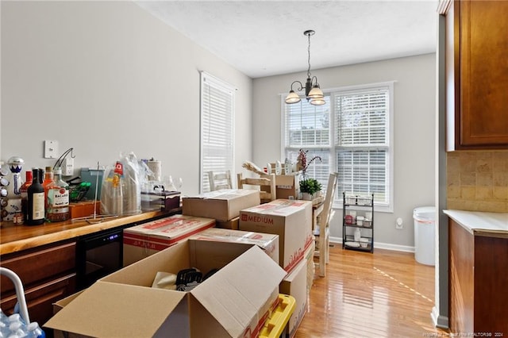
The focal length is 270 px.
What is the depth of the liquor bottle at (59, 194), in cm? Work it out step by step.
Edges: (58, 167), (57, 221)
True size ≈ 32.1 cm
Size in the image = √((58 - 57)² + (221 - 167)²) = 54 px
Depth = focal length × true size / size in the image = 270 × 32.1 / 54 = 160.5 cm
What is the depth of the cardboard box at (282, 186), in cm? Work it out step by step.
Edges: (269, 187), (299, 187)
True size ≈ 28.2 cm
Size in the image = 299 - 269 = 30 px
Depth = focal length × true size / size in the image = 270 × 28.2 / 30 = 253.8 cm
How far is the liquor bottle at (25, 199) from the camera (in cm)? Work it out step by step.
Edges: (30, 170), (23, 220)
True size ≈ 29.3 cm
Size in the image = √((30 - 23)² + (220 - 170)²) = 50 px
Depth = focal length × true size / size in the image = 270 × 29.3 / 50 = 158.2 cm
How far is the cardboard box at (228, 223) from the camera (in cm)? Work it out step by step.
Edges: (215, 222), (239, 223)
True size ≈ 15.0 cm
Size in the image = √((239 - 215)² + (223 - 222)²) = 24 px
Depth = focal length × true size / size in the image = 270 × 15.0 / 24 = 168.8 cm
